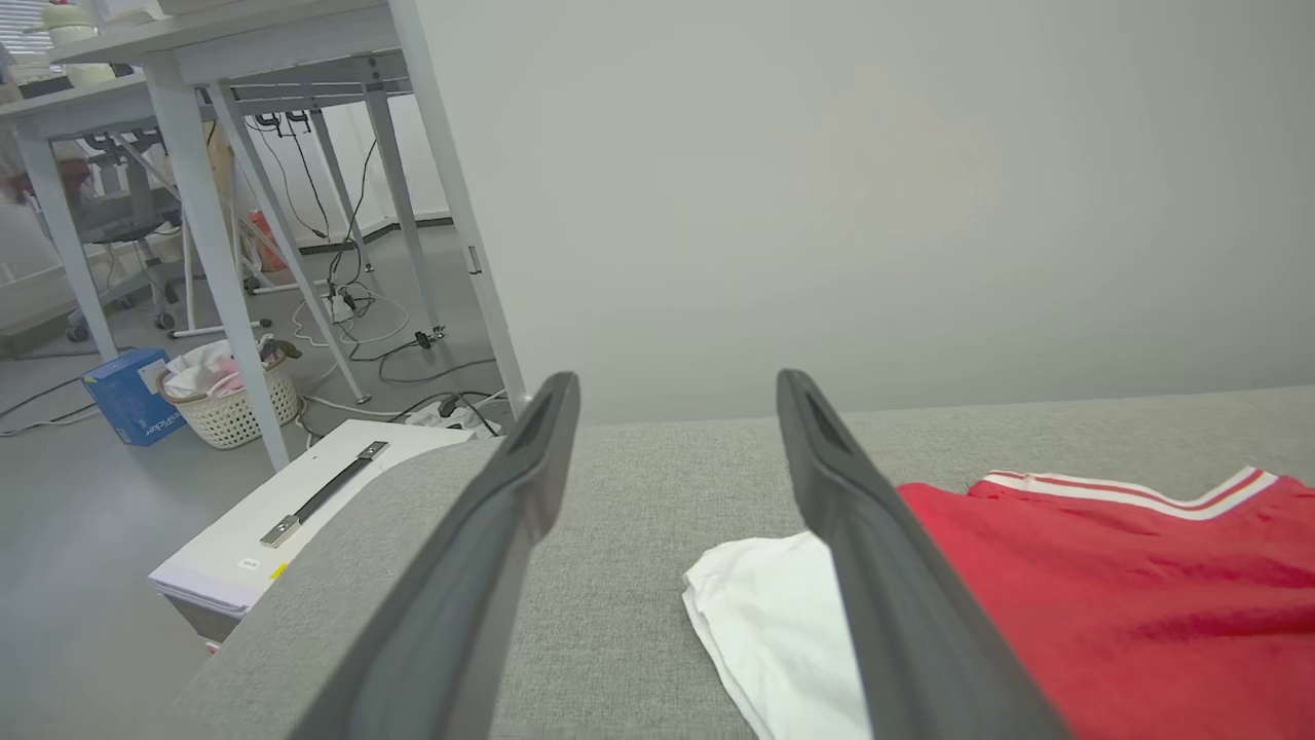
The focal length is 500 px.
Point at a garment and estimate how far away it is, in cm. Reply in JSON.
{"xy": [1143, 589], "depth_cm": 20.4}
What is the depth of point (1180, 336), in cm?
51.9
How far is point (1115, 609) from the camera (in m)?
0.195
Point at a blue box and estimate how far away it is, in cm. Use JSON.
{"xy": [144, 417], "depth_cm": 115.8}
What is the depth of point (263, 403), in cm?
90.0
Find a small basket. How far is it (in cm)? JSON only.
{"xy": [221, 417], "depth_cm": 106.7}
